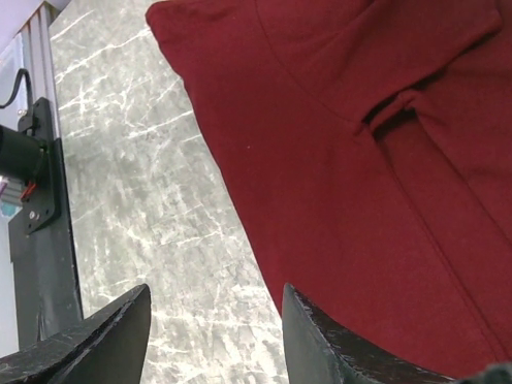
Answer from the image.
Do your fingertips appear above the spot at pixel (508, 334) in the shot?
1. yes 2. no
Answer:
1. yes
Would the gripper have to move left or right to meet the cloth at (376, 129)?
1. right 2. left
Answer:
1. right
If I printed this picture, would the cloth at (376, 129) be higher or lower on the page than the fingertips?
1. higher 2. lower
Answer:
1. higher
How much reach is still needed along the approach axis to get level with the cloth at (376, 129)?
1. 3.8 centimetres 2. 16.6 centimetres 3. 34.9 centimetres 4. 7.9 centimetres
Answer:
2. 16.6 centimetres
